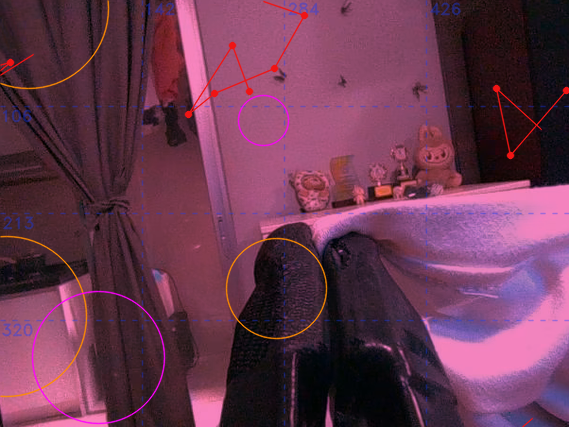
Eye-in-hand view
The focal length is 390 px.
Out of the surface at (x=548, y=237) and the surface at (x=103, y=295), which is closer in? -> The surface at (x=548, y=237), it seems.
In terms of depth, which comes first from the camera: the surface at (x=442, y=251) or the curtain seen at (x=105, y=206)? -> The surface at (x=442, y=251) is closer to the camera.
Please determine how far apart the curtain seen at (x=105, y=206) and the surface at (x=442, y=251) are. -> Close to 125.3 cm.
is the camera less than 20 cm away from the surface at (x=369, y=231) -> Yes
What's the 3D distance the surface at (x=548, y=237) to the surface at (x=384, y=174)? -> ~126.5 cm
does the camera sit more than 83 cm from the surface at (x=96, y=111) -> Yes
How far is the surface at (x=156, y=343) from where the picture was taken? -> 116.9 cm from the camera.
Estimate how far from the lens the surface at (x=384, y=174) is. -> The camera is 131.2 cm from the surface at (x=384, y=174).
